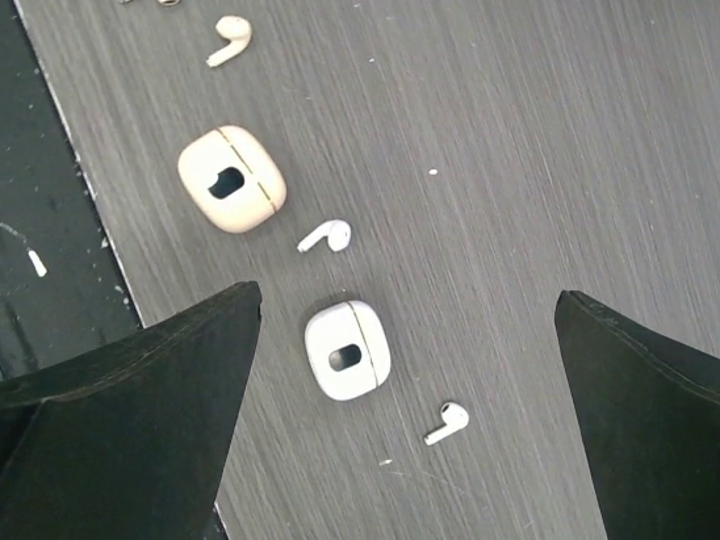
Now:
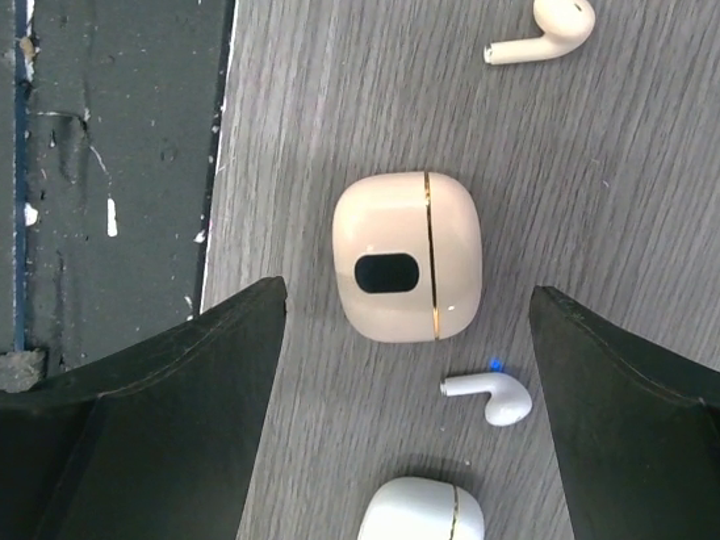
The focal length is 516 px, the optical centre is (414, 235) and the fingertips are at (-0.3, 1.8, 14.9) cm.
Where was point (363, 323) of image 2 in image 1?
[230, 221]
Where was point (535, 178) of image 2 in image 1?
[272, 112]
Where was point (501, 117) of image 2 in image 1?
[235, 91]
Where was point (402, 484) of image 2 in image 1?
[316, 318]
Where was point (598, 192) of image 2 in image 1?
[307, 104]
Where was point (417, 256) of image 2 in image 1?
[237, 166]
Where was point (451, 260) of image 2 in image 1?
[257, 161]
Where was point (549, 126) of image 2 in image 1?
[262, 84]
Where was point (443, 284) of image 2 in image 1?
[260, 174]
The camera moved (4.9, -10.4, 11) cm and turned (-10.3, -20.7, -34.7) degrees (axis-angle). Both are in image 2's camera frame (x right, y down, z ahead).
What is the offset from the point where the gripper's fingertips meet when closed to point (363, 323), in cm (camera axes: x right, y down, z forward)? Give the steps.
Same point in image 1: (230, 221)
Lens distortion: small
Corrected for the turn = (230, 221) rotated by (10.3, 20.7, 34.7) degrees = (477, 87)
Parallax in y = 87 - 323 = -236 px
Pixels from centre = 87 - 235 = -148 px
Depth = (focal length * move down - pixels from centre * move ahead) / parallax = (516 * (-10.4) - (-148) * 11) / (-236) = (-5366.4 - (-1628)) / (-236) = -3738.4 / (-236) = 15.8 cm
Right of the camera = (x - centre x) * depth / focal length = (363 - 414) * 15.8 / 516 = -1.6 cm
Down from the camera = (y - centre y) * depth / focal length = (323 - 235) * 15.8 / 516 = 2.7 cm
Offset = (right, down, depth) - fingertips = (-1.6, 2.7, 15.8) - (-0.3, 1.8, 14.9) = (-1.3, 0.9, 0.9) cm
Would closing now pinch that exact spot? maybe
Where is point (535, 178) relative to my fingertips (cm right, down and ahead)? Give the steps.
Same point in image 1: (272, 112)
Lens distortion: small
Corrected for the turn = (272, 112) rotated by (10.3, 20.7, 34.7) degrees = (578, 7)
Parallax in y = 7 - 178 = -171 px
Pixels from centre = 7 - 235 = -228 px
Depth = (focal length * move down - pixels from centre * move ahead) / parallax = (516 * (-10.4) - (-228) * 11) / (-171) = (-5366.4 - (-2508)) / (-171) = -2858.4 / (-171) = 16.7 cm
Right of the camera = (x - centre x) * depth / focal length = (535 - 414) * 16.7 / 516 = 3.9 cm
Down from the camera = (y - centre y) * depth / focal length = (178 - 235) * 16.7 / 516 = -1.8 cm
Offset = (right, down, depth) - fingertips = (3.9, -1.8, 16.7) - (-0.3, 1.8, 14.9) = (4.2, -3.6, 1.8) cm
Would closing now pinch that exact spot? no
